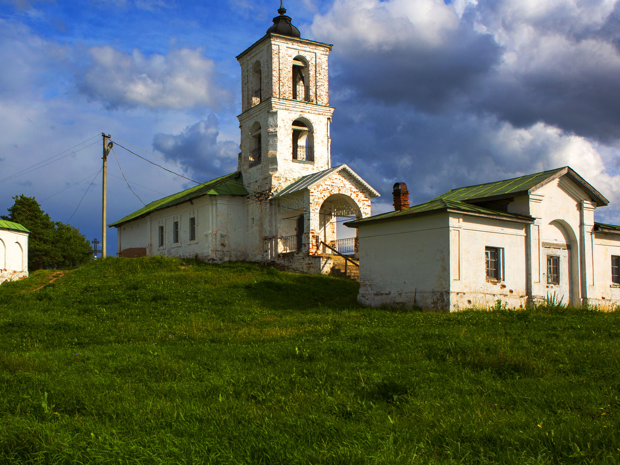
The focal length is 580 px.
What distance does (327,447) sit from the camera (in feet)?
16.9

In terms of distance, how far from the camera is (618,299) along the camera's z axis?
865 inches

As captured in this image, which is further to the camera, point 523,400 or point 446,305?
point 446,305

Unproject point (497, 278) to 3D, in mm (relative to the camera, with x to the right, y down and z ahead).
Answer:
(5693, 1423, 18382)

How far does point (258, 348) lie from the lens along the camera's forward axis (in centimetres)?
1024

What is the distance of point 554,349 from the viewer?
1061 centimetres

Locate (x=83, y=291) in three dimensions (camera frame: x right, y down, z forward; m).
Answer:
(-8.07, 2.10, 19.86)

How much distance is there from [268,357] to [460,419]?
13.3 feet

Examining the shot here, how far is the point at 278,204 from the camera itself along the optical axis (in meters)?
28.3

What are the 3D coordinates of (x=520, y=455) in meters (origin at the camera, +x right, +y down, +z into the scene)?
(1.72, 1.84, 4.93)

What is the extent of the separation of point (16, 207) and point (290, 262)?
30.5 meters

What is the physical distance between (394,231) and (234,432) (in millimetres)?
13878

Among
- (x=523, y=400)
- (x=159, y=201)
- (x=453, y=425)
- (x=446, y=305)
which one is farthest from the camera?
(x=159, y=201)

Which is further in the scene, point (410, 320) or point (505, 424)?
point (410, 320)

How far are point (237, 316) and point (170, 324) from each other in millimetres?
2192

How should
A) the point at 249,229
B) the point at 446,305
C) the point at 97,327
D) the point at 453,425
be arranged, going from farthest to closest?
1. the point at 249,229
2. the point at 446,305
3. the point at 97,327
4. the point at 453,425

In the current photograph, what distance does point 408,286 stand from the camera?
18285 mm

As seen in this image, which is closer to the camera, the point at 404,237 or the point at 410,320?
the point at 410,320

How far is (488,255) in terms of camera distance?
18.3m

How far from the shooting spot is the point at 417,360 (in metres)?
9.51

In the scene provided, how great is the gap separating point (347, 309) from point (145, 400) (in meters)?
11.4

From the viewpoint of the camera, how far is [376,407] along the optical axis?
6.68 metres

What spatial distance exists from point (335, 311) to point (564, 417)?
1093 centimetres
